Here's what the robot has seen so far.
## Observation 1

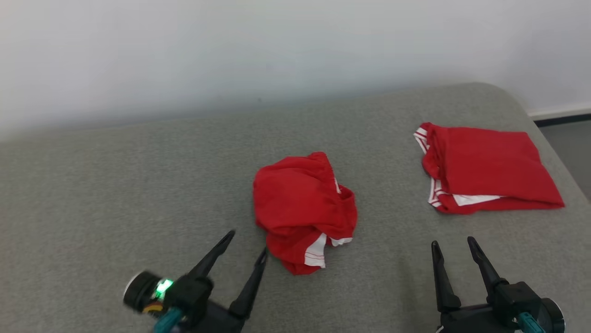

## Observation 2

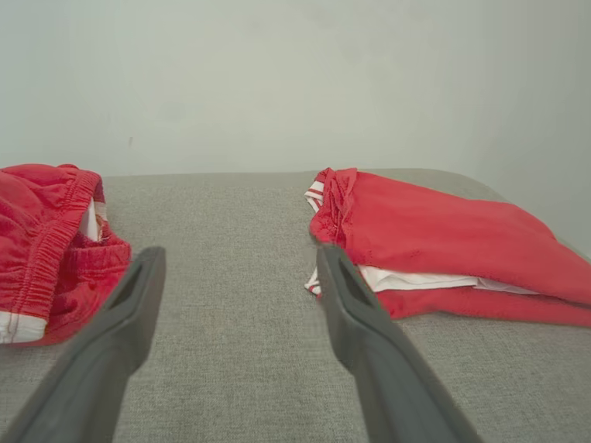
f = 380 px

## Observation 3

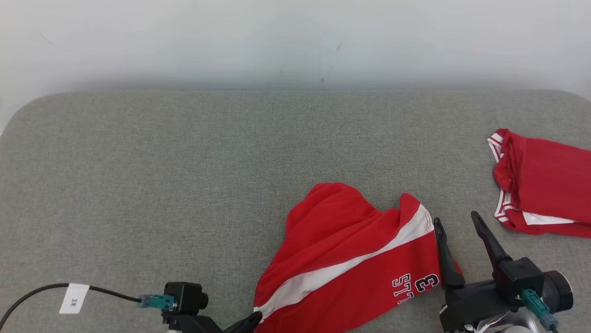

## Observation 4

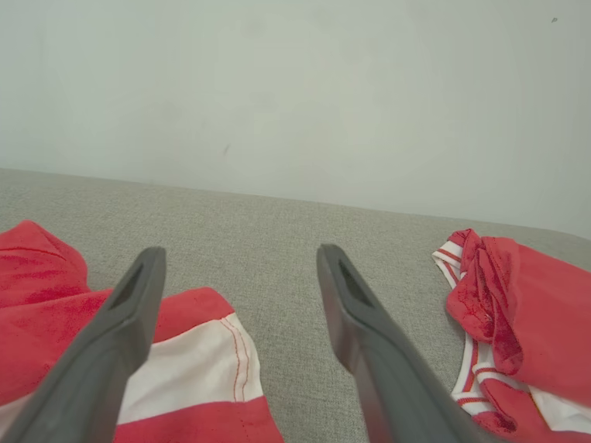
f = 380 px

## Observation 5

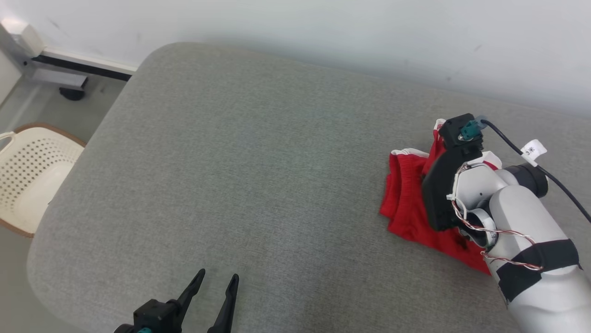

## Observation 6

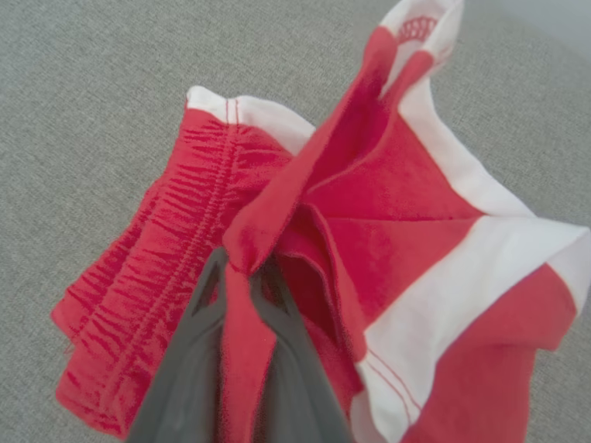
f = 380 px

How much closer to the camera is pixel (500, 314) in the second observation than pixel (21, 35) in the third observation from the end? 25.7 centimetres
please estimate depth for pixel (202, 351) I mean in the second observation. 21.3 centimetres
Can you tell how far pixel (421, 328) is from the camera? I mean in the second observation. 24.5 centimetres
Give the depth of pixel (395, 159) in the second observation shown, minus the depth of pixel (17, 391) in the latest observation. 53.2 centimetres
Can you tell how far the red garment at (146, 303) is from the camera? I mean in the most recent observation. 12.0 centimetres
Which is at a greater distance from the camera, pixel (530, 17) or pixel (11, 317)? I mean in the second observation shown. pixel (530, 17)
